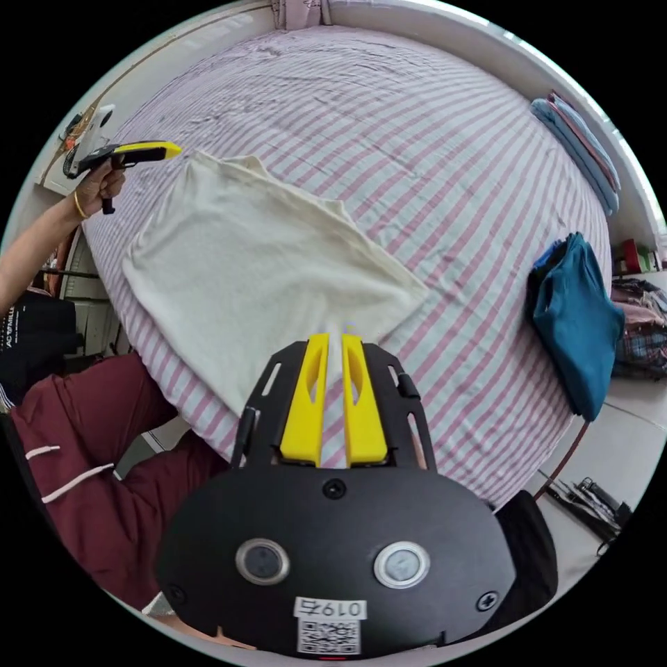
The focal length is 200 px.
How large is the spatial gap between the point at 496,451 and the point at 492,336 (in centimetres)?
20.0

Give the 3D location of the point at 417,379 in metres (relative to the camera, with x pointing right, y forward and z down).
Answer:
(0.104, 0.236, 0.053)

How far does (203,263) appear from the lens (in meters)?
0.24

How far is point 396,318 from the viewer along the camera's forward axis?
218mm

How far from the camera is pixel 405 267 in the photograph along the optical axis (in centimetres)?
23.1

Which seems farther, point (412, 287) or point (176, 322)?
point (176, 322)

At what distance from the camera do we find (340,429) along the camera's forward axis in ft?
0.81

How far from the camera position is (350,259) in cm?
22.2

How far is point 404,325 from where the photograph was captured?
23.6 centimetres

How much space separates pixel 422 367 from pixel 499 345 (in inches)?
5.08

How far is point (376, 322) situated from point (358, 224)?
134mm

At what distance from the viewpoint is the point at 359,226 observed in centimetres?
23.1

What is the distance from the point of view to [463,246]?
22.2 cm

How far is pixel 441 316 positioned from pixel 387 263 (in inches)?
3.91

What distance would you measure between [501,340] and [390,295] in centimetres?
18.7

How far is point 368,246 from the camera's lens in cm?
21.4

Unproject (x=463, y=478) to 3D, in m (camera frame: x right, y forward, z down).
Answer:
(0.216, 0.237, 0.237)

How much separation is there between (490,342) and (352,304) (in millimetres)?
204

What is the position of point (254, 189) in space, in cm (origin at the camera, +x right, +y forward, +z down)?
(-12.0, 22.2, -21.9)
